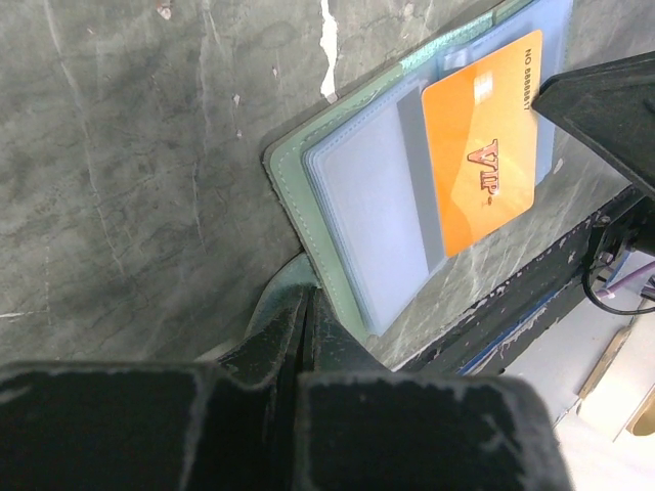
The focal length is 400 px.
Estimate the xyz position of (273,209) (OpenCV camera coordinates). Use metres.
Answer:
(-0.017, -0.012, 0.129)

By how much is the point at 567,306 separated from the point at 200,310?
38.5cm

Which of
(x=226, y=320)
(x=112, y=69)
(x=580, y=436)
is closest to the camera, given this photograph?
(x=112, y=69)

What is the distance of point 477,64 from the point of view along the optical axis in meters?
0.14

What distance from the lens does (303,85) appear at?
11.6 cm

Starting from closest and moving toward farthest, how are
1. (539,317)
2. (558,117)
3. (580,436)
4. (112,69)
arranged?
(112,69), (558,117), (539,317), (580,436)

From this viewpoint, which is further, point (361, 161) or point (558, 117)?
point (558, 117)

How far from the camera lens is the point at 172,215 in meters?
0.11

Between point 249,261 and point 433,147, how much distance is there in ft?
0.27

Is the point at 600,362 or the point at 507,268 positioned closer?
the point at 507,268

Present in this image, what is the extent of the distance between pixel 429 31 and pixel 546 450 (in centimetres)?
14.0

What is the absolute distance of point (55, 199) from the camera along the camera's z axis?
90 mm

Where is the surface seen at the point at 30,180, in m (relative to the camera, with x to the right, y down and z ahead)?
(-0.064, -0.015, 0.086)

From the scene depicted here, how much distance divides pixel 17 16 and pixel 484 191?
0.550 ft

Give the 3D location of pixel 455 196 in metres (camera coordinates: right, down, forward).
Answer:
(0.056, -0.022, 0.174)

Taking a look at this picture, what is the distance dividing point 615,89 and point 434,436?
0.17 meters

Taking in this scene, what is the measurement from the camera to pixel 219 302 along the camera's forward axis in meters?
0.13

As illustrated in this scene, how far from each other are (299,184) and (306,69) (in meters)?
0.03

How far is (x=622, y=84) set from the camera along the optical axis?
14.3 cm

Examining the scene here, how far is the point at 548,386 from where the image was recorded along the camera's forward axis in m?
0.54

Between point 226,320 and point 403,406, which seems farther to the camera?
point 226,320

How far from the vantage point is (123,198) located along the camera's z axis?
9.9cm

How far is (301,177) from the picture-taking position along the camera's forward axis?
0.12 meters
